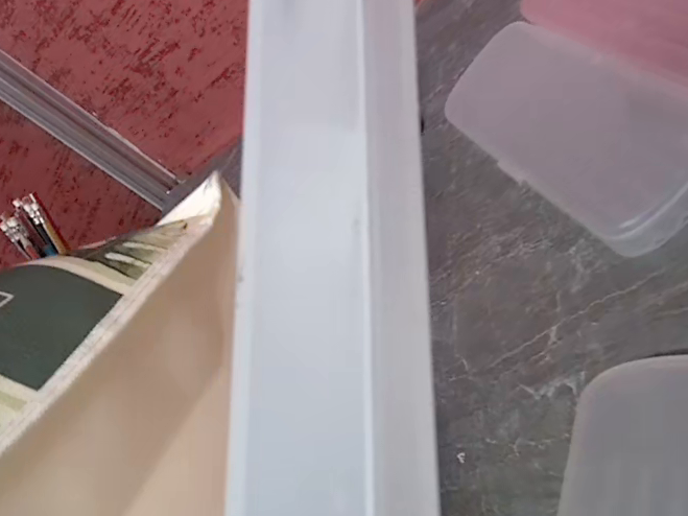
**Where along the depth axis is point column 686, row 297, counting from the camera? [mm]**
322 mm

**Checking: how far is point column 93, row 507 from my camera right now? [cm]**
22.6 cm

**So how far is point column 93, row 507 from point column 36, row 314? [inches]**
3.4 in

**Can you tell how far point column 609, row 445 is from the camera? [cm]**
29.4 cm

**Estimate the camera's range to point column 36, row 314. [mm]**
279 mm

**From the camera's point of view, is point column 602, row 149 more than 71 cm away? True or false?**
false

